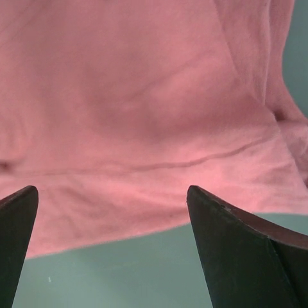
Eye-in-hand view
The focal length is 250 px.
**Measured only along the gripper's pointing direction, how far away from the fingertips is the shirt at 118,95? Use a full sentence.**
Counting only the direction the gripper points, the shirt at 118,95 is ahead of the jaw tips by 2.8 inches.

